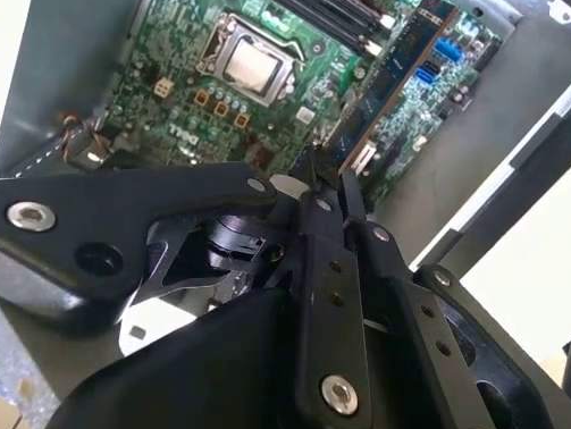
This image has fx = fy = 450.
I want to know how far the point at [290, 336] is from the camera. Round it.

It's about 8 centimeters away.

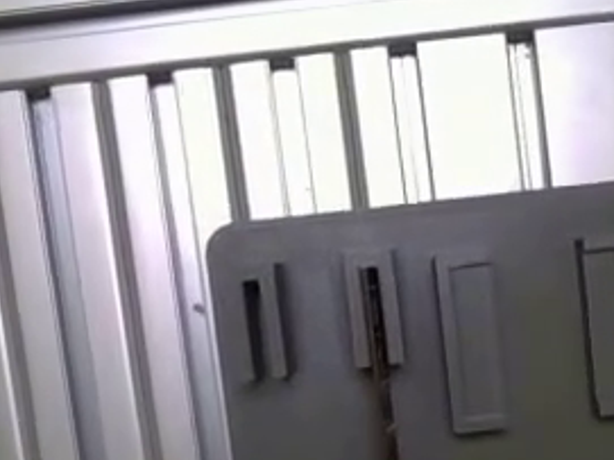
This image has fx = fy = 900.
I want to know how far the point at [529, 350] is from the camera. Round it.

It's about 28 centimeters away.

